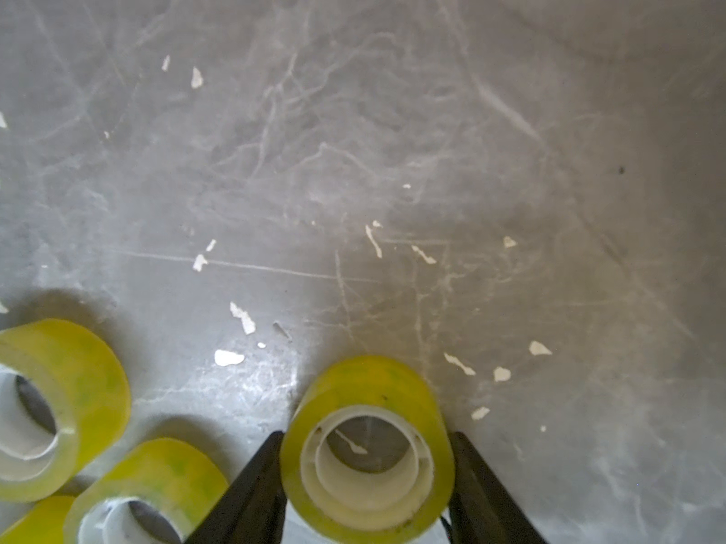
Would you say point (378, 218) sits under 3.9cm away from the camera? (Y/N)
N

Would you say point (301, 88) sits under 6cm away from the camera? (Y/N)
N

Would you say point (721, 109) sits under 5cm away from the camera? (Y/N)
N

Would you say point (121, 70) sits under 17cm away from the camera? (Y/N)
Y

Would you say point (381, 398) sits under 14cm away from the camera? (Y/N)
Y

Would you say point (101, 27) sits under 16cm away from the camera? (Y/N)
Y

